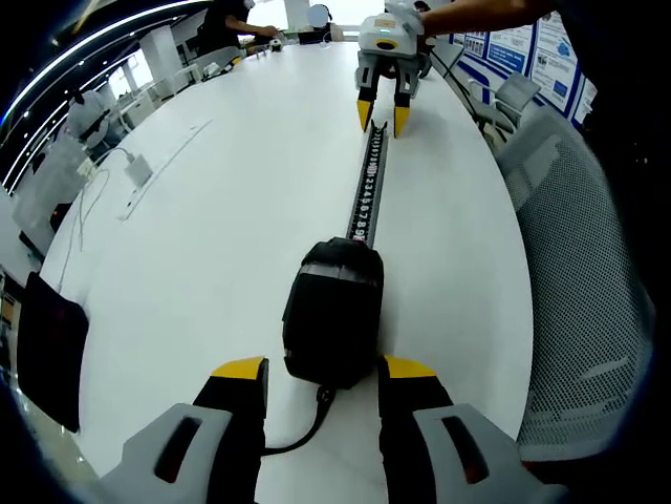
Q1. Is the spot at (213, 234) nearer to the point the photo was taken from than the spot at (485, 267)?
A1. No.

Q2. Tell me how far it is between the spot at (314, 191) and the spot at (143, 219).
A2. Roughly 0.272 m.

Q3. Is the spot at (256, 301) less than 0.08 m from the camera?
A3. No.

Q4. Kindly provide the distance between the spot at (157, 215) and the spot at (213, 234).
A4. Roughly 0.130 m.

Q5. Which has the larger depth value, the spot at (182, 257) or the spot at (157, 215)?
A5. The spot at (157, 215).

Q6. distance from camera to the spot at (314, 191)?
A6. Roughly 0.245 m.

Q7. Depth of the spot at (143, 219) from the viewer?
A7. Roughly 0.252 m.

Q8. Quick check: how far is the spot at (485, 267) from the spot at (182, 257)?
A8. Roughly 0.331 m.

